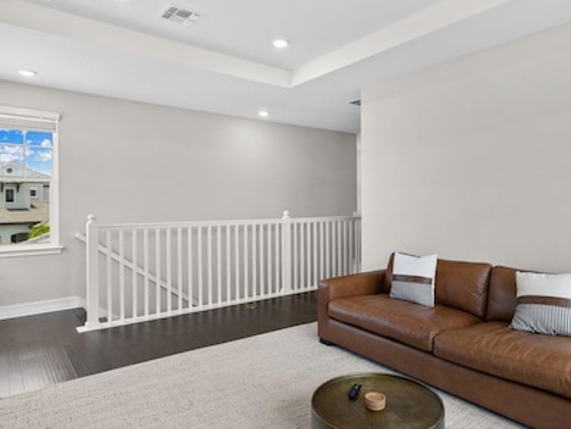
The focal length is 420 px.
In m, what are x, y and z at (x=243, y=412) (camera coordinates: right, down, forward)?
(-0.24, 1.21, 2.63)

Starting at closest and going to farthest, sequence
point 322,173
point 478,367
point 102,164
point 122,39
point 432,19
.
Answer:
point 478,367, point 432,19, point 122,39, point 102,164, point 322,173

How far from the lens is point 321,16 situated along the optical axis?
343cm

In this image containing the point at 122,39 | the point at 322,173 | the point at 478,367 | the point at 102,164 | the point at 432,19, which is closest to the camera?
the point at 478,367

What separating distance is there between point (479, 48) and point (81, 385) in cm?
414

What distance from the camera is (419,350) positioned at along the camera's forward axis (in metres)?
2.84

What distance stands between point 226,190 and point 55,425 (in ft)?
13.7

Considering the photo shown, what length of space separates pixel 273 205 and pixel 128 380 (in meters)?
4.13

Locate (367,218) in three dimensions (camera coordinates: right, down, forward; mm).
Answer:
(974, 38, 4829)

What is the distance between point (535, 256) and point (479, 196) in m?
0.71

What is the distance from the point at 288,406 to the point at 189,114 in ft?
14.7

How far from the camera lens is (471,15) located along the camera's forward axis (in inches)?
115

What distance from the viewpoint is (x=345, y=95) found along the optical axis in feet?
16.8

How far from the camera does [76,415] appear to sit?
2.70 meters

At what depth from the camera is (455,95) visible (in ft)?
12.5

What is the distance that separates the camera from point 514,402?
227 cm

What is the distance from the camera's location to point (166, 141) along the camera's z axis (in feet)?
19.2

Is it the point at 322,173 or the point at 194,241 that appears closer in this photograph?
the point at 194,241

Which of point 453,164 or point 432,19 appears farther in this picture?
point 453,164

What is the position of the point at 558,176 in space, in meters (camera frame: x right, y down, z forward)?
(2.14, -0.30, 3.06)

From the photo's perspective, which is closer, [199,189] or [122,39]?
[122,39]

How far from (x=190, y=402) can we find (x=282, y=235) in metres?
3.09

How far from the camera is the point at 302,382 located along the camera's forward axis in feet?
9.89
